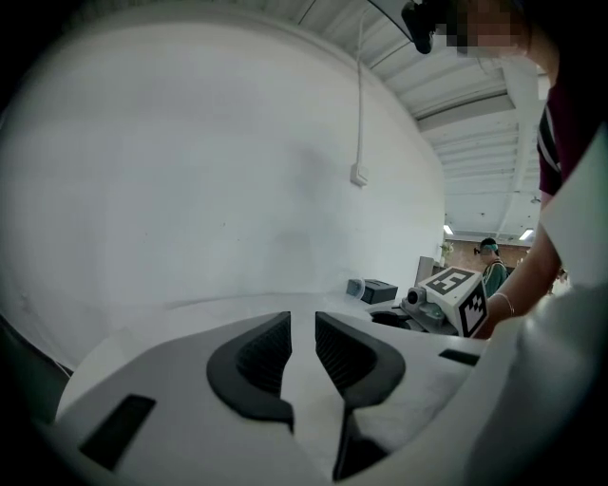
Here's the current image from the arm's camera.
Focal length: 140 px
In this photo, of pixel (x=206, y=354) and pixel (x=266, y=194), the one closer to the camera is pixel (x=206, y=354).
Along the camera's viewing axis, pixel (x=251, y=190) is 17 inches out.
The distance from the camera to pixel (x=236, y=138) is 16 inches.
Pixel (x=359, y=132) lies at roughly 26 inches from the camera.
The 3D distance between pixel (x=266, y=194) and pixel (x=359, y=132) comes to 26 inches.
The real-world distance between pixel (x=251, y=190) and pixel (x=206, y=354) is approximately 19 inches.
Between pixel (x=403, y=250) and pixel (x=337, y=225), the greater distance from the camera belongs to pixel (x=403, y=250).
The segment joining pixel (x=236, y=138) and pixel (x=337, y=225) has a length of 21 inches.
